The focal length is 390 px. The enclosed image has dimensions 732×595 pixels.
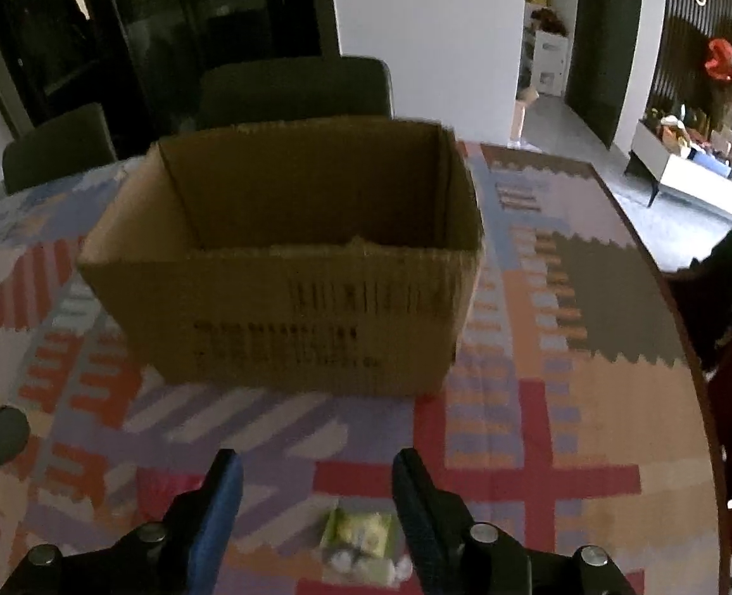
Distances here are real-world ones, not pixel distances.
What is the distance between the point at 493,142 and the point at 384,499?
4.632 ft

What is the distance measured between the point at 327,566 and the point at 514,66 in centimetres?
144.1

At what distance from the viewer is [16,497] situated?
21.5cm

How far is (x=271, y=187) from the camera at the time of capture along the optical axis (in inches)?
12.39

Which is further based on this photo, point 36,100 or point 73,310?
point 36,100

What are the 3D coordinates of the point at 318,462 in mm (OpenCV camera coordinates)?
(-33, 117, 259)

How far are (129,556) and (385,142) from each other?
290 millimetres

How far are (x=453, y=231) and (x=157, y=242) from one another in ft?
0.75

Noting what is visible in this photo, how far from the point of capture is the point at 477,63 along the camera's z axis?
1.12m

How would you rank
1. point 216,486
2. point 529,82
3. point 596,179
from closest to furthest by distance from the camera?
point 216,486 < point 596,179 < point 529,82

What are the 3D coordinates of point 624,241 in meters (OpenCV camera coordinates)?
(0.337, -0.084, 0.425)

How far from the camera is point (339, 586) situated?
0.20 meters

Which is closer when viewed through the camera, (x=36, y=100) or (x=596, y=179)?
(x=596, y=179)

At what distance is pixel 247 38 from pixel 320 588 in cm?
153.9

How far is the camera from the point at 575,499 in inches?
9.16

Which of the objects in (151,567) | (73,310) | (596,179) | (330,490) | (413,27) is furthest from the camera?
(413,27)

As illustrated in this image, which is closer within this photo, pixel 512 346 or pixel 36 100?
pixel 512 346

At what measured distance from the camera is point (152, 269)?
18.8 cm

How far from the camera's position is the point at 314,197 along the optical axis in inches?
12.69

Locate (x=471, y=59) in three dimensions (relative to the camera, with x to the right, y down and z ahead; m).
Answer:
(0.375, -0.814, 1.115)

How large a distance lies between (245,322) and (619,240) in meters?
0.46

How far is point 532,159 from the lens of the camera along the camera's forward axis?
0.55 meters

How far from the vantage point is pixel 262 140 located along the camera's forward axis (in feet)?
0.93
